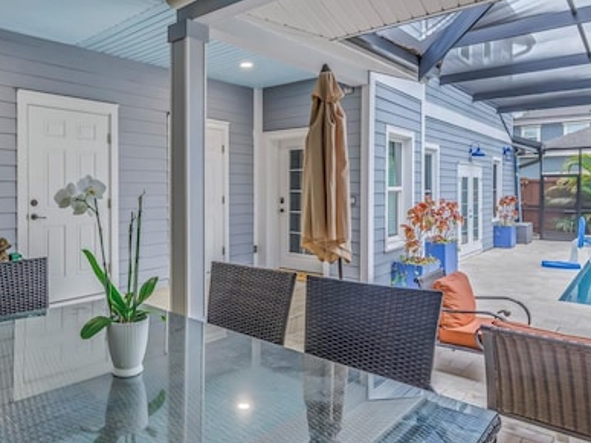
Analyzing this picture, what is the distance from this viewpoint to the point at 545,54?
5856 mm

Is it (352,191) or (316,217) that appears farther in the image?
(352,191)

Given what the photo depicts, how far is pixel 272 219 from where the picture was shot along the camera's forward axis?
6.46 meters

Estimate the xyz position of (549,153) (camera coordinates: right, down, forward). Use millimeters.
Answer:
(6656, -1833, 12919)

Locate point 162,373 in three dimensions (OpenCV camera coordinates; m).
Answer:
(-0.43, 0.48, 1.37)

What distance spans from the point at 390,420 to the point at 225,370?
21.0 inches

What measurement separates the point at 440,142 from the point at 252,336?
6.50 metres

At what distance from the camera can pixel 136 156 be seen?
4825mm

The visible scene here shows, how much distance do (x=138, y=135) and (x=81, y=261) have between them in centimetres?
154

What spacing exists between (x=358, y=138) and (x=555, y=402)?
3.78 meters

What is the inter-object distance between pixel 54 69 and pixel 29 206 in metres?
1.38

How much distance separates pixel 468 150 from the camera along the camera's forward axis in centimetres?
897

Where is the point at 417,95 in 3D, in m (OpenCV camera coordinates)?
(1.67, -1.77, 6.51)

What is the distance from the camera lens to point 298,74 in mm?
5540

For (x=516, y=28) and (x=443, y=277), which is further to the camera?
(x=516, y=28)

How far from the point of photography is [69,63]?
13.8 ft

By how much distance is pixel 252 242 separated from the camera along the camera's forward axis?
6.40 meters

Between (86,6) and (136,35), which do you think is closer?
(86,6)

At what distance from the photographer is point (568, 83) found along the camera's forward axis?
724cm

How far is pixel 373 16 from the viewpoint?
3626 mm

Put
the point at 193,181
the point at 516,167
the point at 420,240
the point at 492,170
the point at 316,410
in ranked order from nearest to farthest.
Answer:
the point at 316,410, the point at 193,181, the point at 420,240, the point at 492,170, the point at 516,167

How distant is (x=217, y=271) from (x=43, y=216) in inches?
110

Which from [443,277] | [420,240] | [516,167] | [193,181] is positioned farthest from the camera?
[516,167]
